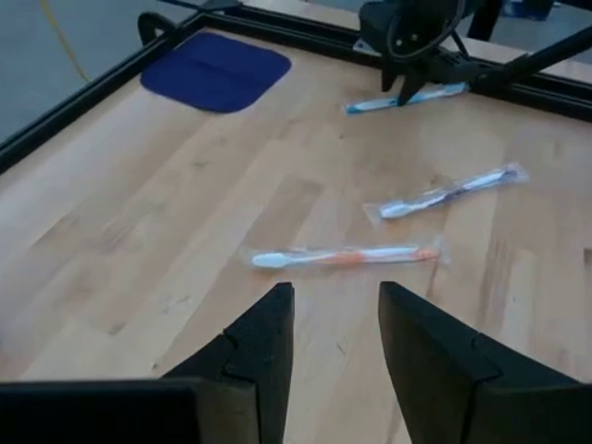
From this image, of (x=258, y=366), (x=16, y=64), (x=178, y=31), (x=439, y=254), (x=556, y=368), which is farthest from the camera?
(x=16, y=64)

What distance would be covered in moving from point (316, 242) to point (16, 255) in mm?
296

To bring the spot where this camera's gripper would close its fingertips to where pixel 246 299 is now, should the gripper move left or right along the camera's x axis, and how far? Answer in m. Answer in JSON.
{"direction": "left", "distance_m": 0.056}

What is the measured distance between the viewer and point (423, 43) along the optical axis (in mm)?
491

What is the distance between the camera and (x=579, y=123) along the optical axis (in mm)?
554

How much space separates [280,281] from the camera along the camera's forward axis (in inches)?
14.91

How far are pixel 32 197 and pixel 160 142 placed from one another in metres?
0.156

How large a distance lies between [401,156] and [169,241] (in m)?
0.295

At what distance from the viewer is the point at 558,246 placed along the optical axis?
1.360 feet

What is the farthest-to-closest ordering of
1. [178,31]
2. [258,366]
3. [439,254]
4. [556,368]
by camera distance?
[178,31] → [439,254] → [556,368] → [258,366]

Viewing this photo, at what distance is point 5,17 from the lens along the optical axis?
2.587 metres

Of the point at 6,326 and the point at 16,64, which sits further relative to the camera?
the point at 16,64

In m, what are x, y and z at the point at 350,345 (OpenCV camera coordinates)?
(0.047, 0.106, 0.339)

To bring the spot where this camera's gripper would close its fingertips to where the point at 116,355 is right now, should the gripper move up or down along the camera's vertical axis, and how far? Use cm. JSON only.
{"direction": "down", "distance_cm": 9.1}

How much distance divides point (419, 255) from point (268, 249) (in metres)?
0.153

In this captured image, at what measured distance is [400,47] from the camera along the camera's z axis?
48.6 cm

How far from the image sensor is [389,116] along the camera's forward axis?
0.553 meters

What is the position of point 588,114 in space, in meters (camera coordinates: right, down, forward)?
(0.410, -0.151, 0.553)

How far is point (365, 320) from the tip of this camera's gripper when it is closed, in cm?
26.0

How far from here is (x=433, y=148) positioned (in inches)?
20.15

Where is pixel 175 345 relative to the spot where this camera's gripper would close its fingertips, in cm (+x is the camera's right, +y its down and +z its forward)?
(-11.2, 8.4, 22.6)

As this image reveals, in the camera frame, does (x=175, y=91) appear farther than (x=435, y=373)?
Yes

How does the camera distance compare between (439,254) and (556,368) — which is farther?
(439,254)

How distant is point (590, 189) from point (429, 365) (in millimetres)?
519

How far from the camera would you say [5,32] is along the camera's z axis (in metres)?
2.466

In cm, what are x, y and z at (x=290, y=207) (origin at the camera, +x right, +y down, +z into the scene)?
(-0.6, -1.6, 43.9)

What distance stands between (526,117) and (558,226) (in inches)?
8.01
